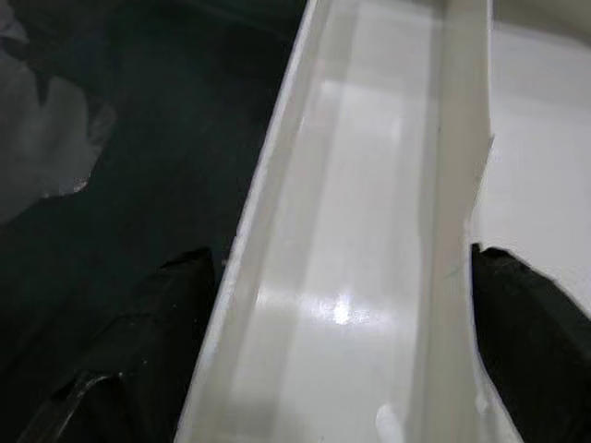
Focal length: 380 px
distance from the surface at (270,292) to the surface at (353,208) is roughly 4.5 centimetres
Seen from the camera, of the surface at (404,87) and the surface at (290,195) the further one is the surface at (404,87).
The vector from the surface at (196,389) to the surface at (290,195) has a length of 8.1 centimetres.
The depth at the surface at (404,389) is 12.0 centimetres.
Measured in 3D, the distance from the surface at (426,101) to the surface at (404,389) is 12.3 centimetres.
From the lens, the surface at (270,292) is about 12.7 centimetres away.
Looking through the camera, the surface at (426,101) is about 17.2 centimetres away.
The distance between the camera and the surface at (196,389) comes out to 8.1 centimetres.
